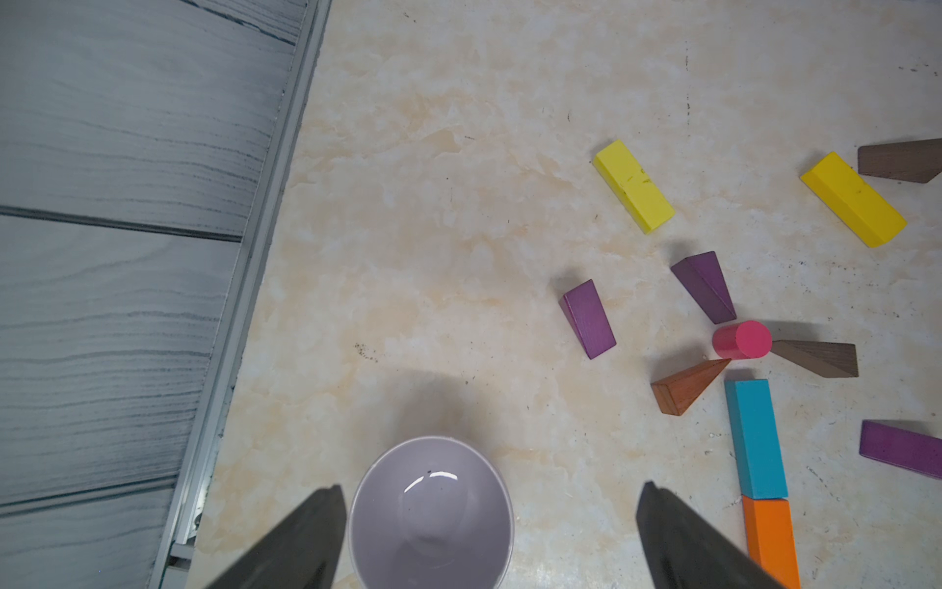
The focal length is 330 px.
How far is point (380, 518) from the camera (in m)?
0.25
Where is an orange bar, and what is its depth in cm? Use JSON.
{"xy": [770, 536], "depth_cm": 26.5}
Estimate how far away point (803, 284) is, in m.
0.31
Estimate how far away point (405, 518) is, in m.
0.27
